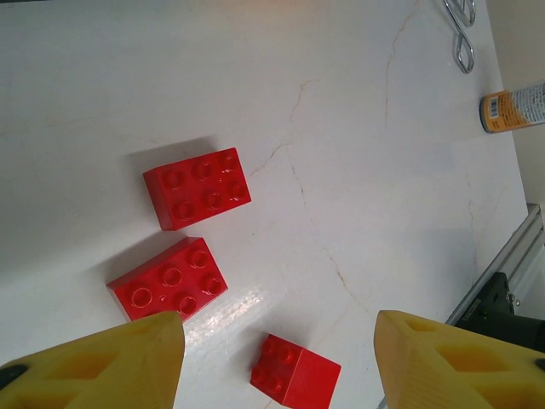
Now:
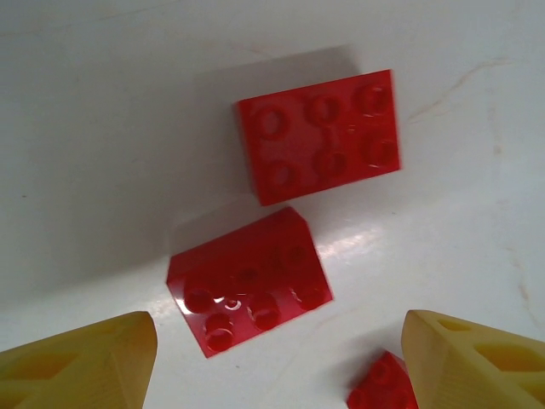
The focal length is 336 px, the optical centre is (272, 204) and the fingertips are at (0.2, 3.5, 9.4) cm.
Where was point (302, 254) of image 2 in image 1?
[205, 258]
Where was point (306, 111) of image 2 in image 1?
[193, 171]
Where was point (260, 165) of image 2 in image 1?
[171, 204]
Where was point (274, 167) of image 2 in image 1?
[180, 204]
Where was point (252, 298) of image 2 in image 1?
[176, 294]
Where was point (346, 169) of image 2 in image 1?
[221, 202]
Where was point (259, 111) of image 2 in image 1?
[167, 172]
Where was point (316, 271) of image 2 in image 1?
[214, 269]
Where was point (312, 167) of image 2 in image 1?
[202, 202]
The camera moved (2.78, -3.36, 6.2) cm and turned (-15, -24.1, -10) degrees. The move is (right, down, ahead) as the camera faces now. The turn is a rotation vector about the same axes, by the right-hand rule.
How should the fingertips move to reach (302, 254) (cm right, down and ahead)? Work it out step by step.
Match in image 1: (205, 258)
Lens distortion: small
With the camera's turn undone = (205, 258) rotated by (15, 24.1, 10) degrees = (348, 169)
Parallax in y = 169 - 254 = -85 px
Pixels from centre = 169 - 204 = -35 px
Depth = (focal length * move down - pixels from centre * move ahead) / parallax = (336 * (-3.36) - (-35) * 6.2) / (-85) = (-1128.96 - (-217)) / (-85) = -911.96 / (-85) = 10.7 cm
Right of the camera = (x - centre x) * depth / focal length = (302 - 272) * 10.7 / 336 = 1.0 cm
Down from the camera = (y - centre y) * depth / focal length = (254 - 204) * 10.7 / 336 = 1.6 cm
From the fingertips = (right, down, depth) - fingertips = (1.0, 1.6, 10.7) - (0.2, 3.5, 9.4) = (0.8, -1.9, 1.3) cm
Between the fingers? no
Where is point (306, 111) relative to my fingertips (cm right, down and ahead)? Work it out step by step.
Match in image 1: (193, 171)
Lens distortion: small
With the camera's turn undone = (193, 171) rotated by (15, 24.1, 10) degrees = (352, 76)
Parallax in x = 352 - 306 = 46 px
Pixels from centre = 352 - 272 = 80 px
Depth = (focal length * move right - pixels from centre * move ahead) / parallax = (336 * 2.78 - 80 * 6.2) / 46 = (934.08 - 496) / 46 = 438.08 / 46 = 9.5 cm
Right of the camera = (x - centre x) * depth / focal length = (306 - 272) * 9.5 / 336 = 1.0 cm
Down from the camera = (y - centre y) * depth / focal length = (111 - 204) * 9.5 / 336 = -2.6 cm
From the fingertips = (right, down, depth) - fingertips = (1.0, -2.6, 9.5) - (0.2, 3.5, 9.4) = (0.8, -6.1, 0.1) cm
Between the fingers? no
